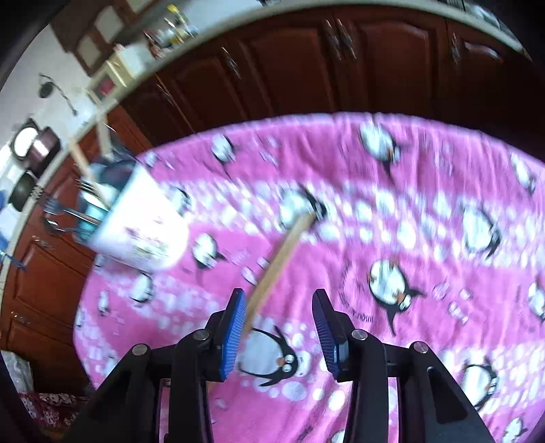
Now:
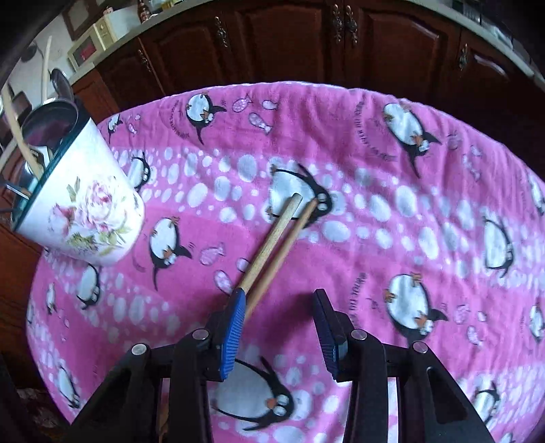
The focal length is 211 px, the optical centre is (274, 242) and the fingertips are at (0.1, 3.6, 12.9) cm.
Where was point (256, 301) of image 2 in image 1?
[271, 287]
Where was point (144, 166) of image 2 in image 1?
[184, 195]
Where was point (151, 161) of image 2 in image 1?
[188, 191]
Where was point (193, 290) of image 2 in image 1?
[229, 283]
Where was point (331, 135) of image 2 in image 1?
[320, 160]
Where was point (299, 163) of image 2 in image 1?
[300, 184]
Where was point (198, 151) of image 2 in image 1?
[226, 182]
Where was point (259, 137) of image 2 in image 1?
[270, 168]
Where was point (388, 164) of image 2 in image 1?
[367, 175]
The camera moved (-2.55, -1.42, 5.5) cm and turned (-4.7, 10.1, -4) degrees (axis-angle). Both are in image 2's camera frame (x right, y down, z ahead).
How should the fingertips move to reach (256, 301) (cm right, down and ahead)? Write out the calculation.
In image 1: (271, 287)
Lens distortion: small
With the camera's turn undone = (271, 287) rotated by (4.7, -10.1, 4) degrees = (231, 268)
Parallax in y = 268 - 301 = -33 px
Pixels from centre = 268 - 242 = 26 px
Depth = (focal length · move down - pixels from centre · move ahead) / parallax = (211 · (-1.42) - 26 · 5.5) / (-33) = (-299.62 - 143) / (-33) = -442.62 / (-33) = 13.4 cm
Right of the camera ≈ -1.2 cm
Down from the camera ≈ 3.9 cm
From the fingertips = (right, down, depth) - fingertips = (-1.2, 3.9, 13.4) - (0.1, 3.6, 12.9) = (-1.3, 0.3, 0.5) cm
Would the fingertips close on that exact spot? yes
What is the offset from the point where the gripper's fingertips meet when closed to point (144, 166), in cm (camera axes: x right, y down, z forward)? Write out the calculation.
In image 1: (184, 195)
Lens distortion: too large to triangulate
Depth by eye ≈ 20.1 cm
Right of the camera ≈ -15.2 cm
Down from the camera ≈ -8.9 cm
From the fingertips = (right, down, depth) - fingertips = (-15.2, -8.9, 20.1) - (0.1, 3.6, 12.9) = (-15.3, -12.5, 7.2) cm
Would the fingertips close on that exact spot? no
